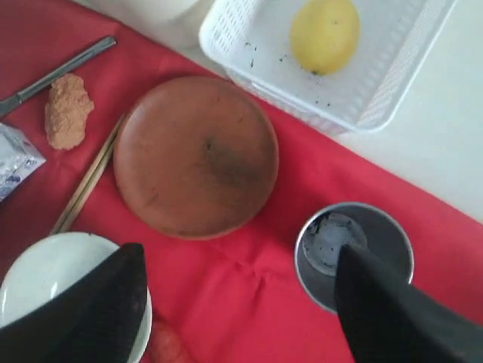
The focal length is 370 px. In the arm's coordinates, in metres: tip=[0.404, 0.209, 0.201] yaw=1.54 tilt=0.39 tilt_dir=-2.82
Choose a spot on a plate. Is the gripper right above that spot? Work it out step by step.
Plate: pixel (196, 155)
Spot straight below the gripper: (270, 207)
Gap right in the picture ≈ -0.068 m
Gap up in the picture ≈ 0.045 m
Picture right, in the arm's axes = (cos(yaw), sin(yaw)) = (cos(1.54), sin(1.54)) = (0.031, 1.000)
Picture up, in the arm's axes = (-sin(yaw), cos(yaw)) = (-1.000, 0.031)
Move = gap right × picture right + gap up × picture up = -0.068 × (0.031, 1.000) + 0.045 × (-1.000, 0.031) = (-0.047, -0.067) m
Goal = tip + move = (0.404, 0.209) + (-0.047, -0.067) = (0.357, 0.142) m
Distance to move = √((-0.047)² + (-0.067)²) = 0.082 m
Lined up (within 0.02 m)? 0.082 ≥ 0.02, so no
